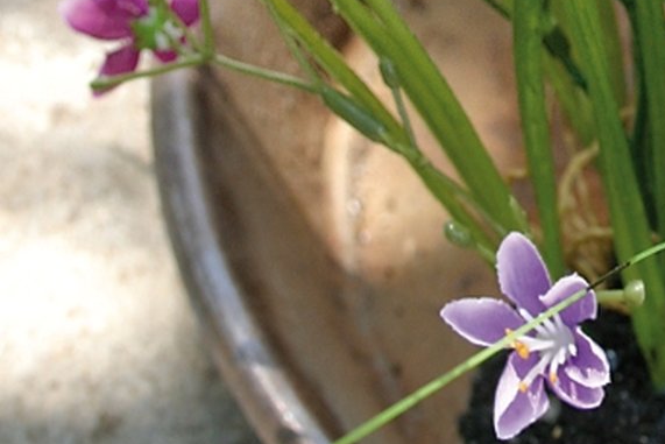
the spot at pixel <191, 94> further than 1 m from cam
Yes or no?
No
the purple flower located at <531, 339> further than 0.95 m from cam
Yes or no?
No
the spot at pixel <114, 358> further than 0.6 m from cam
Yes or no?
Yes
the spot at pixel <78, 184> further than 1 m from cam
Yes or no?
No
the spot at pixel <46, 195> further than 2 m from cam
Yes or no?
No
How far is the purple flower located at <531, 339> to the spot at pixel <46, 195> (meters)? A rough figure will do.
0.36 m
